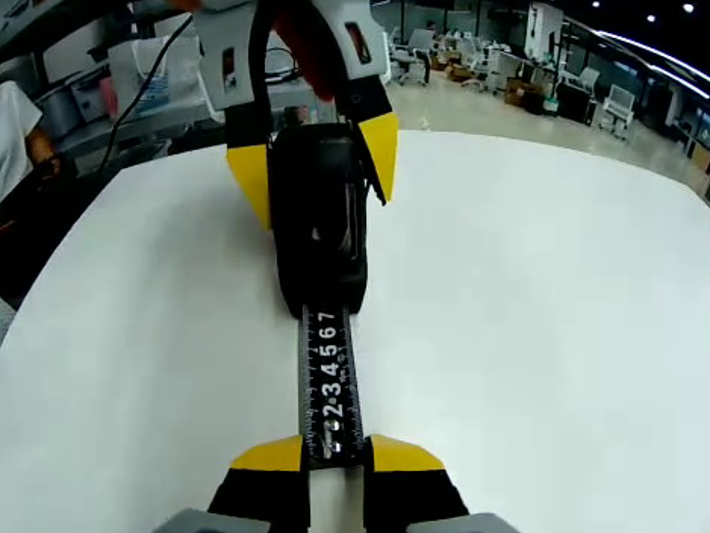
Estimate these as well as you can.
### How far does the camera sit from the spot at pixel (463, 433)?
12.4 centimeters or so.

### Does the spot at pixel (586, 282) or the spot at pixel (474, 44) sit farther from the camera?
The spot at pixel (474, 44) is further.

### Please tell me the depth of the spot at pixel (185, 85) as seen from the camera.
Depth: 70.6 centimeters.

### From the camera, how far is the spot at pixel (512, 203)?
I'd say 26.5 centimeters.

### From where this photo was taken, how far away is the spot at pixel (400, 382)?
Looks like 14.4 centimeters.

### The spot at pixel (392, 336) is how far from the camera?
It's 16.2 centimeters away.

